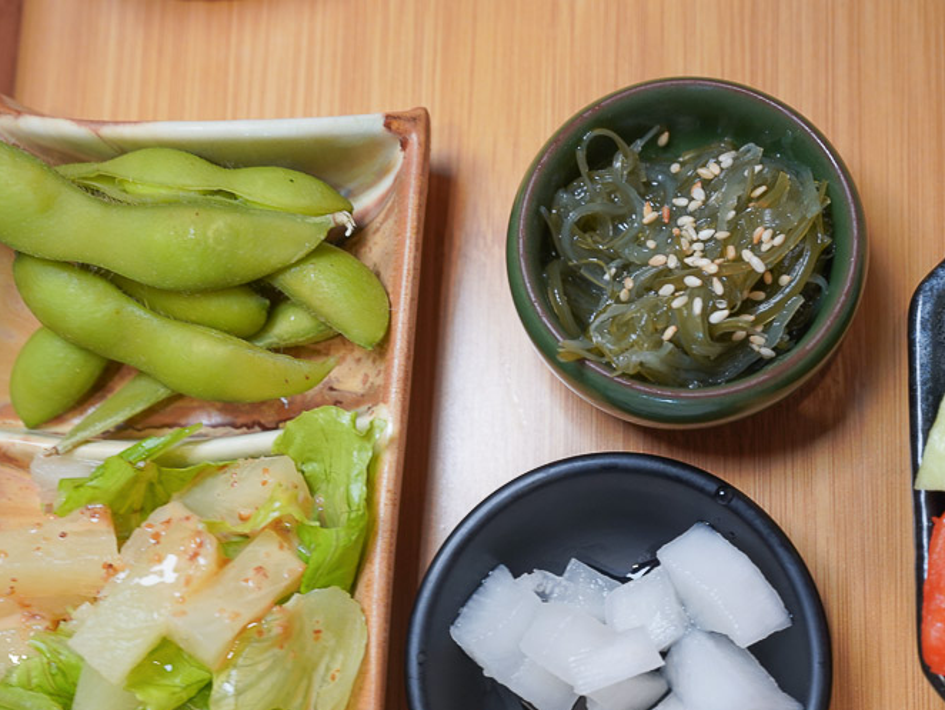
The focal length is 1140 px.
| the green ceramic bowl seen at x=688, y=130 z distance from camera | 21 cm |
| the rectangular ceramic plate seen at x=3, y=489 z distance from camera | 22 cm |
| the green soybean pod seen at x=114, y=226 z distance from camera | 21 cm |
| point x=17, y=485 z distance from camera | 23 cm |
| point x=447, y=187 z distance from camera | 24 cm |
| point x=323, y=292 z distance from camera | 21 cm |
